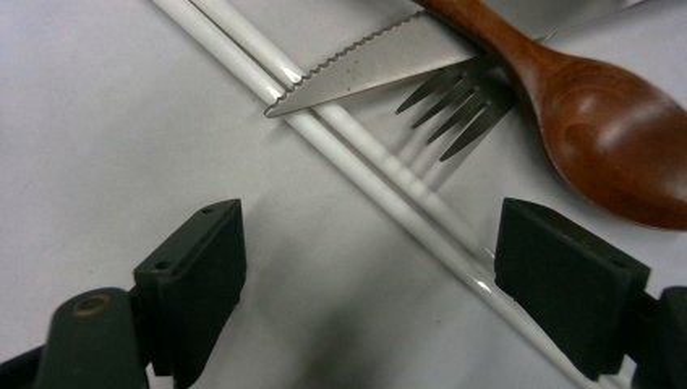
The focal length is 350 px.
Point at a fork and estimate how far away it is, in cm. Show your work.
Pixel: (470, 89)
Endpoints: (434, 73), (483, 131)
Size in pixels = √((483 - 434)² + (131 - 73)²) = 76 px
Physical size ≈ 2.4 cm
Distance = focal length · physical size / size in pixels = 350 · 2.4 / 76 = 11.1 cm
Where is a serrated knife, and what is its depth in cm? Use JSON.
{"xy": [415, 46], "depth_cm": 10.3}
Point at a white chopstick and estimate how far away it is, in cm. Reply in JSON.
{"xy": [389, 198], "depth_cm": 11.1}
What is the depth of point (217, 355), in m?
0.105
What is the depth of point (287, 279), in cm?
10.7
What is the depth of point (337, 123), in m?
0.110
